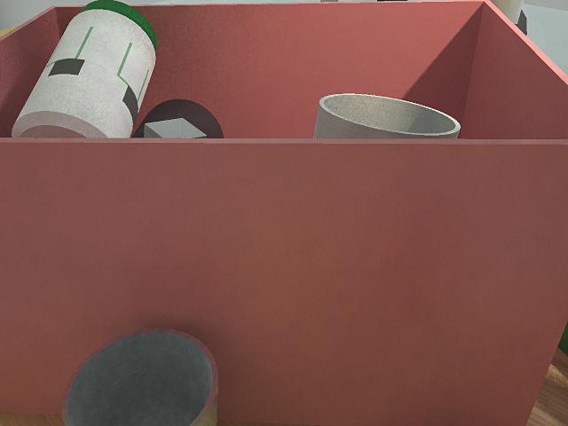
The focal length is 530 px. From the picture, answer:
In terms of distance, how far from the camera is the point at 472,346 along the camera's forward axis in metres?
0.313

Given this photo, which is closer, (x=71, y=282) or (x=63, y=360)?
(x=71, y=282)

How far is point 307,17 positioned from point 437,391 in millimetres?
318

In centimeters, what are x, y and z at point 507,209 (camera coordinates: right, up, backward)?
(10.8, 0.2, -25.6)

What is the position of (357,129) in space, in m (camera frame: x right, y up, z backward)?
(0.042, 0.048, -0.303)

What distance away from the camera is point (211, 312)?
31.1cm

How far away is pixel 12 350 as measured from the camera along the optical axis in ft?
1.123

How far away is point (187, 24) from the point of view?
1.534 ft

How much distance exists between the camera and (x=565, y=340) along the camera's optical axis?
1.337 ft

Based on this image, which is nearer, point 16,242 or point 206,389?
point 16,242

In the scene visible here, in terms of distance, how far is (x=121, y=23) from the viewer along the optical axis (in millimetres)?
387

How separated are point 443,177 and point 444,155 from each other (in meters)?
0.011

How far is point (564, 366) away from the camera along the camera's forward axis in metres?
0.403

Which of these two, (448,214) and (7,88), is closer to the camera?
(448,214)

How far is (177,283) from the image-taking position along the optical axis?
0.299 metres

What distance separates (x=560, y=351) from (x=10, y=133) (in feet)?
1.502

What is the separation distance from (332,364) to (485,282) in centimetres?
10.8
